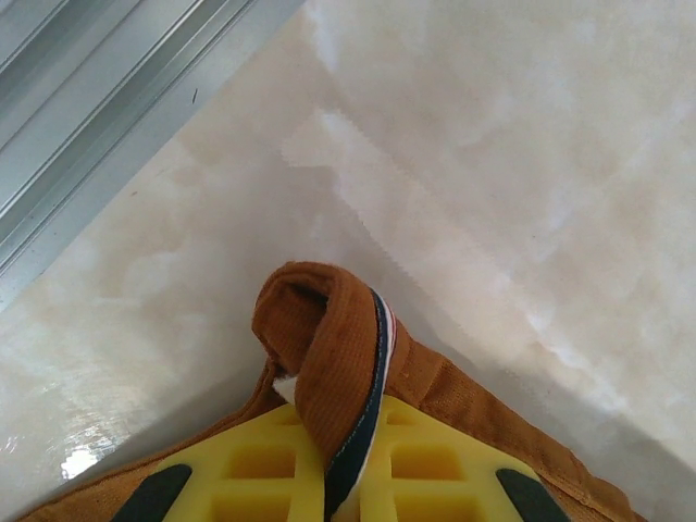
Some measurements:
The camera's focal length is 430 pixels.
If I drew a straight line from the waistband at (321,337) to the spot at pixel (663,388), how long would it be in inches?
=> It comes to 4 inches.
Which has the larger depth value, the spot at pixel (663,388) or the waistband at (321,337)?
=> The spot at pixel (663,388), by depth.
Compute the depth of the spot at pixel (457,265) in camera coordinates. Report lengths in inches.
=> I'd say 4 inches.
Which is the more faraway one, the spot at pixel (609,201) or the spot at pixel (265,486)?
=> The spot at pixel (609,201) is further.
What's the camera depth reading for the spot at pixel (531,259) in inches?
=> About 4 inches.
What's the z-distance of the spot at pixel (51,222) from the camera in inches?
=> Roughly 4 inches.
